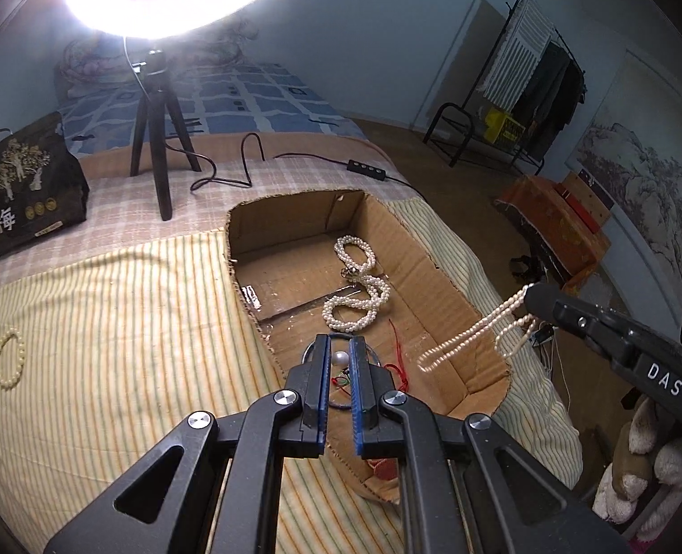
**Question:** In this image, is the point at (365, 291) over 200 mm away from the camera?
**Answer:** yes

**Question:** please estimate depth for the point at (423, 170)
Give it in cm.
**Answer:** ~144.9 cm

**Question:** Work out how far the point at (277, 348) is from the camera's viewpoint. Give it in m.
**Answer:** ~0.224 m

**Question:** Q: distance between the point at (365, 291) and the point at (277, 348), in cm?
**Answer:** ~11.1 cm

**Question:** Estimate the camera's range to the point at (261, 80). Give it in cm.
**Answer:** ~80.4 cm

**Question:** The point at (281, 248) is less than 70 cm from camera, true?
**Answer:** yes

